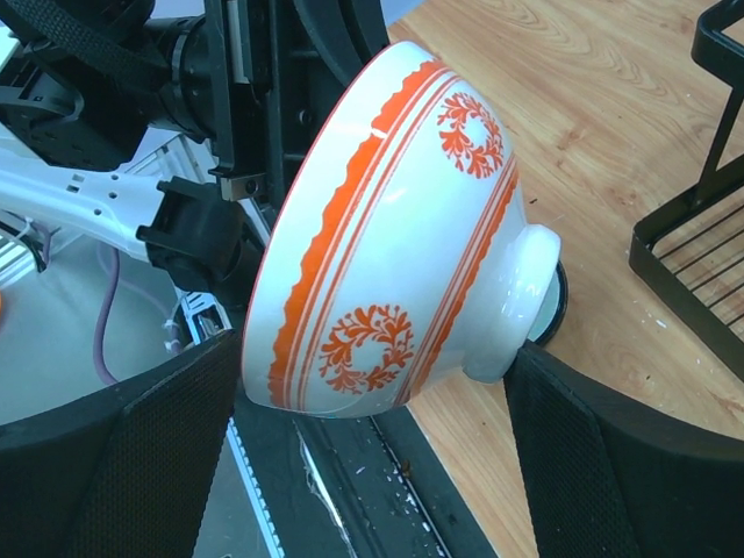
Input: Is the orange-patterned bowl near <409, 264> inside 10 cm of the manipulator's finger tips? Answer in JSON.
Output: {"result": true}
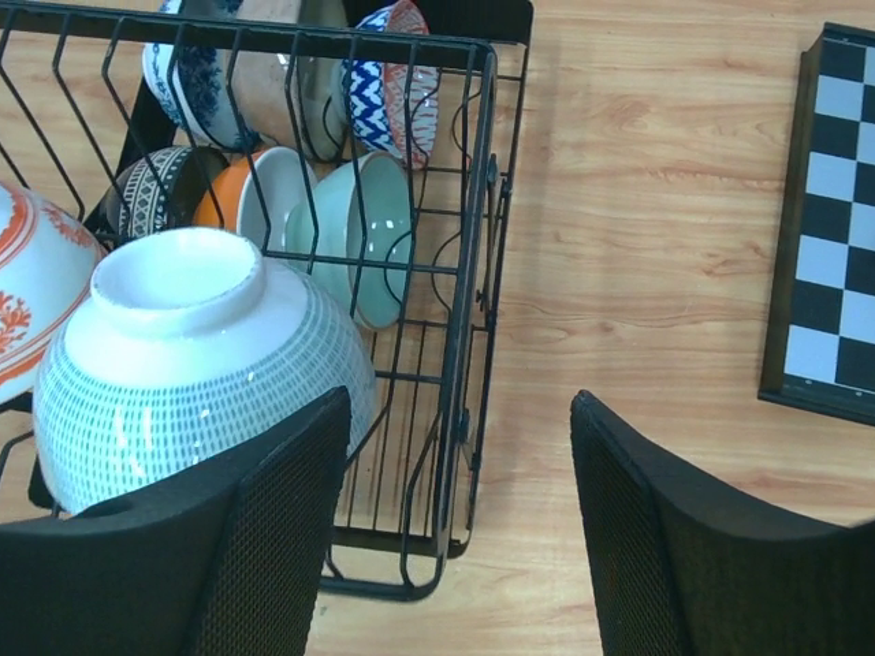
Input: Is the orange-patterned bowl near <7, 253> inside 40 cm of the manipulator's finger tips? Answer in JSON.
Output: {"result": true}
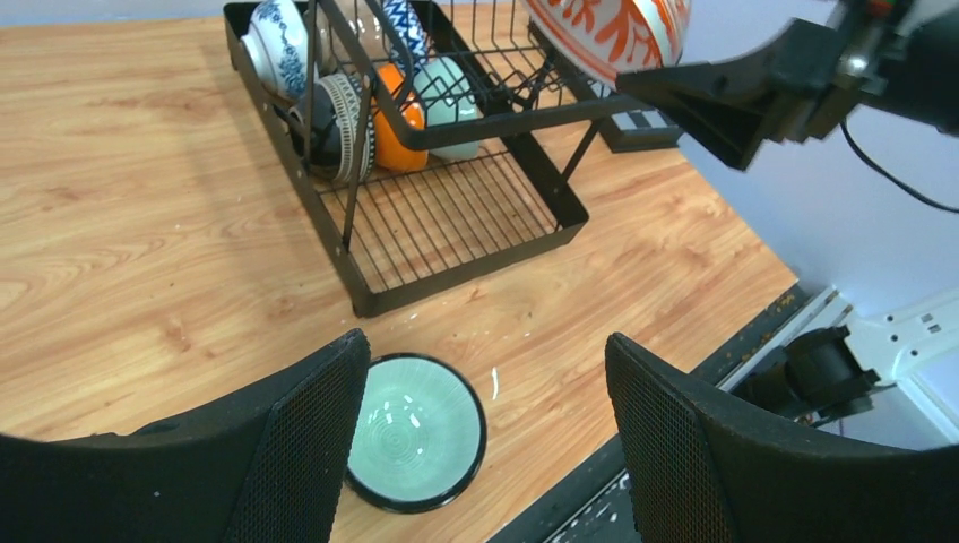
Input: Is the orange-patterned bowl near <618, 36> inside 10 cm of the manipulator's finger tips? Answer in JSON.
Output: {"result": false}
